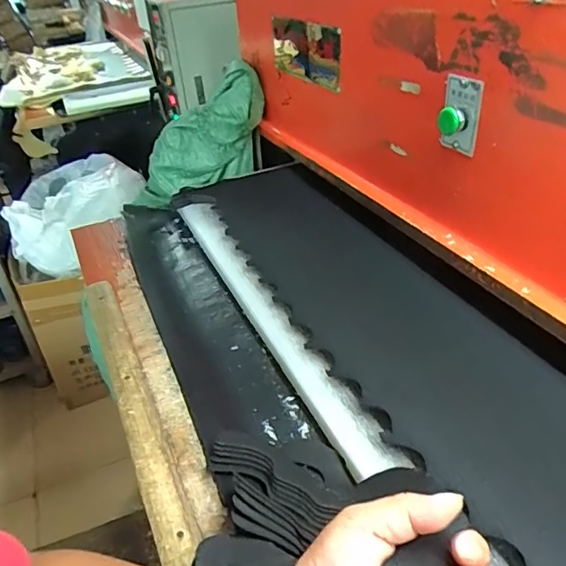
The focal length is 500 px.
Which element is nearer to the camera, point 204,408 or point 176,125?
point 204,408

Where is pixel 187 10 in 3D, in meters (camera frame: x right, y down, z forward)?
(-0.241, -0.686, 1.249)

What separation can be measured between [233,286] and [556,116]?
0.514 m

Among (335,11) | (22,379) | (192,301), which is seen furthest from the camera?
(22,379)

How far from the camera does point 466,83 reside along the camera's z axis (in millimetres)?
593

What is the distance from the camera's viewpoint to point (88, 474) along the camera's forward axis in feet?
5.675

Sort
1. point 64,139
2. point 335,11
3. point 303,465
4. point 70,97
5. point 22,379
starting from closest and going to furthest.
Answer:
point 303,465, point 335,11, point 70,97, point 22,379, point 64,139

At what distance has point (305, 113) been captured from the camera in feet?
3.497

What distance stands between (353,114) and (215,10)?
26.44 inches

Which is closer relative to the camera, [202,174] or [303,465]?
[303,465]

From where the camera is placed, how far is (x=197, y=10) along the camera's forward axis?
4.195 feet

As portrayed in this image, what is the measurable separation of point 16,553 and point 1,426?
1.778 metres

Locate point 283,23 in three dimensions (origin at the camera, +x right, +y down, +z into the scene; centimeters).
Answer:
(0.1, -58.9, 112.5)

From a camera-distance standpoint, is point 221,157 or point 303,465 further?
point 221,157

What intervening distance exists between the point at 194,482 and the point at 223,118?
32.05 inches

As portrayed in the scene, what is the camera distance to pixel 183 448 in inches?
22.68

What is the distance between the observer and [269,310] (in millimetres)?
755

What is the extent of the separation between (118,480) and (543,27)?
1748 mm

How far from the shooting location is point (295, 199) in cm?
107.5

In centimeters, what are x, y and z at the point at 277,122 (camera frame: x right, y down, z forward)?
(-1.4, -38.4, 118.3)

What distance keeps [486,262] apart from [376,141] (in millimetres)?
350

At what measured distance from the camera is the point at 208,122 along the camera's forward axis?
107.7 centimetres

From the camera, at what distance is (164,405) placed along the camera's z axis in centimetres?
63.4
